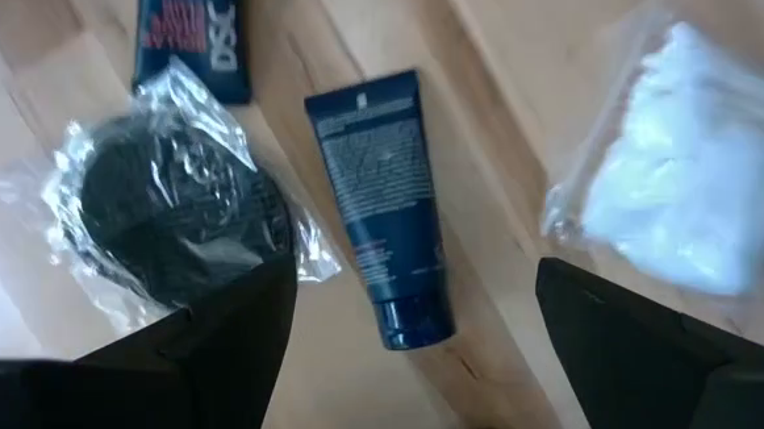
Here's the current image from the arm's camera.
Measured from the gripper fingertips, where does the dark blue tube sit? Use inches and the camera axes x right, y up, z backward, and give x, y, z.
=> [-0.4, 0.8, -1.8]
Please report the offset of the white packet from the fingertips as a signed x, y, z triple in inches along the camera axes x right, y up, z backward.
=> [4.1, 1.0, -1.7]
